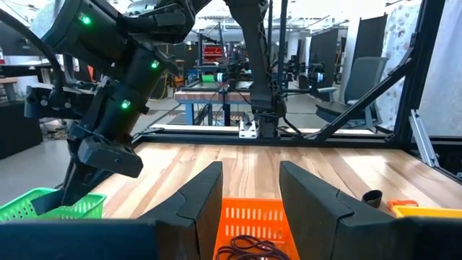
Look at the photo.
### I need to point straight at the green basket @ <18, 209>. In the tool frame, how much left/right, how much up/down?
It's 28.6cm to the left and 14.0cm down in the gripper's frame.

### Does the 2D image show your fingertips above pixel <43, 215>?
Yes.

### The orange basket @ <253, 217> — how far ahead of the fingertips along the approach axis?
Roughly 15.3cm ahead of the tips.

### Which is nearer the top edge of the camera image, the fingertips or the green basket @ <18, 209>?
The fingertips are nearer the top of the camera image than the green basket @ <18, 209>.

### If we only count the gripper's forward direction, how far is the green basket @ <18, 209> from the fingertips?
14.9cm.

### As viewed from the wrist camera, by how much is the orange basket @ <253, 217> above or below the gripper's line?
Jog 15.3cm down.

